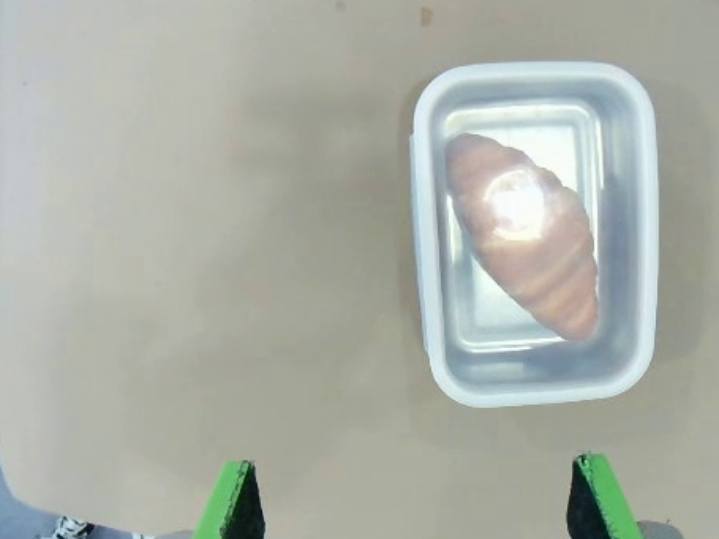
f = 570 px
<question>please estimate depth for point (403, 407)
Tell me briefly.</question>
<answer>About 388 mm from the camera.</answer>
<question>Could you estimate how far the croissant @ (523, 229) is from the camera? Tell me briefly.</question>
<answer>Around 308 mm.</answer>
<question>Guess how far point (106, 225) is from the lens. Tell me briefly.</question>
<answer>I'd say 386 mm.</answer>
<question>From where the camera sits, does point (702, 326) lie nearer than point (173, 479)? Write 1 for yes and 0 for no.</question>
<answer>1</answer>
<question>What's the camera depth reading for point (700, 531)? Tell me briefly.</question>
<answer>Roughly 385 mm from the viewpoint.</answer>
